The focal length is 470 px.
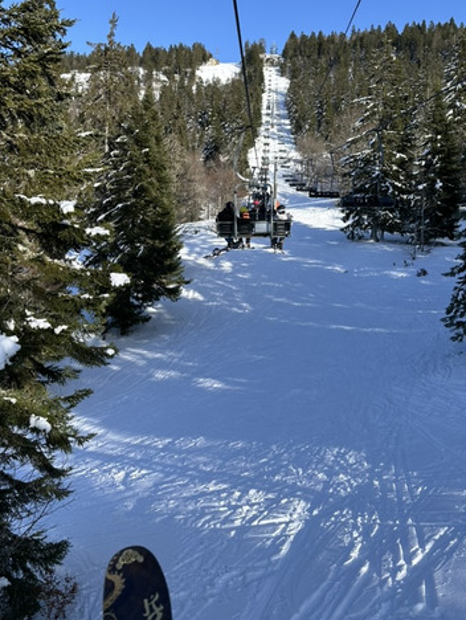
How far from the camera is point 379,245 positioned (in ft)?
134

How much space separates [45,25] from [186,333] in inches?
807

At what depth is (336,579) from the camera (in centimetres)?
741

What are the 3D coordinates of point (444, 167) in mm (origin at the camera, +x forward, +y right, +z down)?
(39052, 17529, -11905)

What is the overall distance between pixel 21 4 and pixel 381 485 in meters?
11.2

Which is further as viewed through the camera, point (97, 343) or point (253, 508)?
point (97, 343)

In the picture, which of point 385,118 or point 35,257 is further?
point 385,118

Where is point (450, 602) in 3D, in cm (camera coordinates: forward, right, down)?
(625, 270, 362)

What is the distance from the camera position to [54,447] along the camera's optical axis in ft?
23.8

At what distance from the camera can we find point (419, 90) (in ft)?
246

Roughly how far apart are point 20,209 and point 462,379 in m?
14.8

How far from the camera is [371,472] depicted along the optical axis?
1105cm

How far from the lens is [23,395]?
6.36 m

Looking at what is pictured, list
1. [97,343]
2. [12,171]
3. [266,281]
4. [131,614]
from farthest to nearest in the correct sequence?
[266,281] → [97,343] → [12,171] → [131,614]

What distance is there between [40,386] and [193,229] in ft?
145

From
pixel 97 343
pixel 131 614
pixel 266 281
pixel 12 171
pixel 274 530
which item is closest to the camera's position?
pixel 131 614

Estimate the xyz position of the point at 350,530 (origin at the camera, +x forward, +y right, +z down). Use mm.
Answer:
(8747, 2071, 3900)

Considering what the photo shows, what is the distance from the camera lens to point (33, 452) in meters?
7.15

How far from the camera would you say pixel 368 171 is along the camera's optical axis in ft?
125

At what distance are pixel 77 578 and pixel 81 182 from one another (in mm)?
7173

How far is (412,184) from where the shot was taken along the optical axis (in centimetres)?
4095

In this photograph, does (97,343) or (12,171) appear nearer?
(12,171)

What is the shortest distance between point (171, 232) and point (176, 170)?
985 inches
